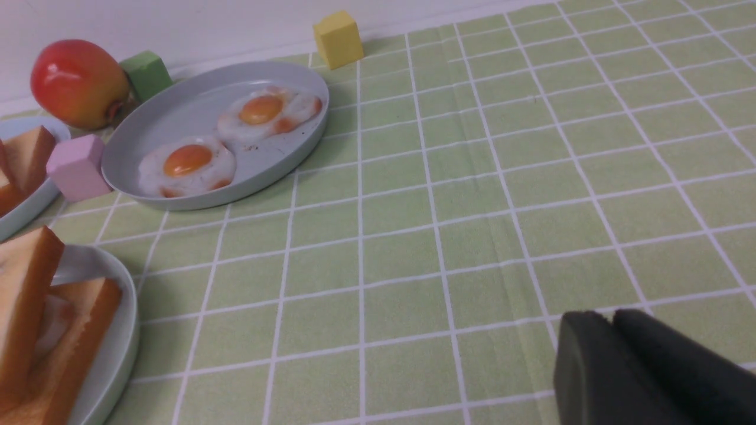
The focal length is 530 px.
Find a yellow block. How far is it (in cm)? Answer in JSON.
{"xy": [338, 32], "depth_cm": 48.1}
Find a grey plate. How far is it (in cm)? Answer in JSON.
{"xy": [178, 112], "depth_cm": 48.7}
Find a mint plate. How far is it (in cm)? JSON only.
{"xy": [115, 355], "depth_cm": 30.1}
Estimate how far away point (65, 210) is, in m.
0.419
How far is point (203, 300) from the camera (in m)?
0.323
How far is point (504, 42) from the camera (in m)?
0.477
